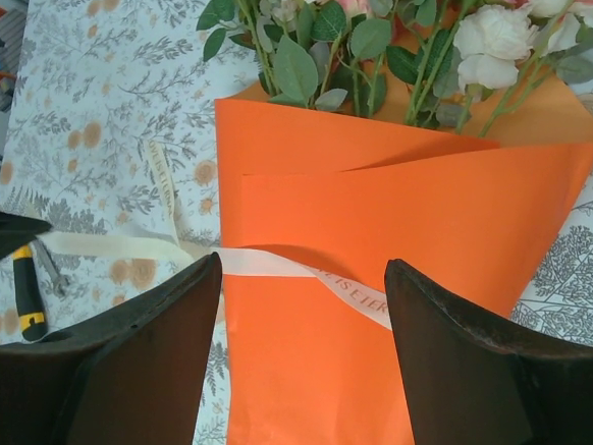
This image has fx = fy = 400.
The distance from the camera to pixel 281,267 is 347 millimeters.
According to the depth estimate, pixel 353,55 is 340 millimeters from the camera.
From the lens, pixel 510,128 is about 304 millimeters away.
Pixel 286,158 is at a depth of 353 millimeters.
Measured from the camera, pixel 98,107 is 564 millimeters away.
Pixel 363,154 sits 330 millimeters from the camera.
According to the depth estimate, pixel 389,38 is 315 millimeters from the camera.
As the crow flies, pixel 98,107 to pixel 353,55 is 397 millimeters.
